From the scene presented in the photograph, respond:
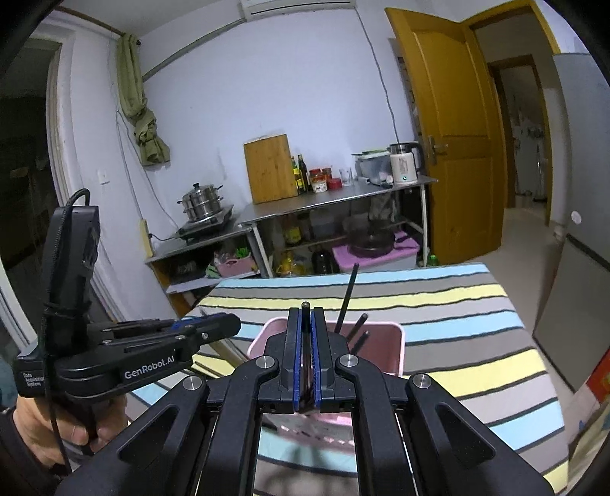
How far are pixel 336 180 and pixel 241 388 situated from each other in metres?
1.543

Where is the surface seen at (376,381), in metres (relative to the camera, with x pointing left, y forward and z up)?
(-0.024, 0.066, -0.041)

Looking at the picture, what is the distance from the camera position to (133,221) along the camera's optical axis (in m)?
1.154

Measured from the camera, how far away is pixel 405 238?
141.3 cm

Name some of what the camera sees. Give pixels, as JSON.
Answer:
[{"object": "thin dark utensil", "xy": [305, 305]}]

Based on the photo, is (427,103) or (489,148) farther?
(489,148)

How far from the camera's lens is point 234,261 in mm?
1291

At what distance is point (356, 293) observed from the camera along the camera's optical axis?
493 mm

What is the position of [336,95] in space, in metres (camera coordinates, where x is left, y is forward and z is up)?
(-0.231, 1.344, 1.116)

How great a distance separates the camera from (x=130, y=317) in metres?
1.048

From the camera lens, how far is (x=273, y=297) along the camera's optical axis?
558 mm

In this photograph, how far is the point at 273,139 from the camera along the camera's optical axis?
4.674ft

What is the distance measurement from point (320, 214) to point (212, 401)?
1.552m

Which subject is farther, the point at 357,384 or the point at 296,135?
the point at 296,135

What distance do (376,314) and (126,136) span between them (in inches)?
69.23

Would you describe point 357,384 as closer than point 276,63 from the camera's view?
Yes

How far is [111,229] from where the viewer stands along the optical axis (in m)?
0.961

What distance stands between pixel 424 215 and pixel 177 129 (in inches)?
70.26
